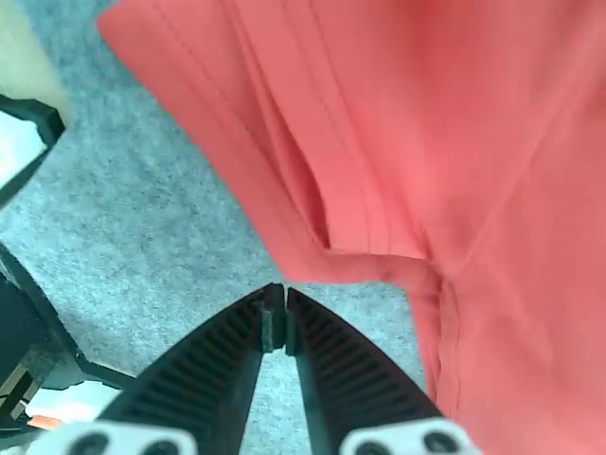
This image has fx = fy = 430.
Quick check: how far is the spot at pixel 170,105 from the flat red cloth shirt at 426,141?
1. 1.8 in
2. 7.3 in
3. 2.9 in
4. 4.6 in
3.
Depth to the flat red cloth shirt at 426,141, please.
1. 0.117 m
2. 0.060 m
1.
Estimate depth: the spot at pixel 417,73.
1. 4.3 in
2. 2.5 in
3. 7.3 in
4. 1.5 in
1.
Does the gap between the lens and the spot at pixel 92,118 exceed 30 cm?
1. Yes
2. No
2.
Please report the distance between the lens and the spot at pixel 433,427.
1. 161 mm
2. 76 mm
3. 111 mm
2.
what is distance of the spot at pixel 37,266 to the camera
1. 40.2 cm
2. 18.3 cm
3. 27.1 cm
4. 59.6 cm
2.
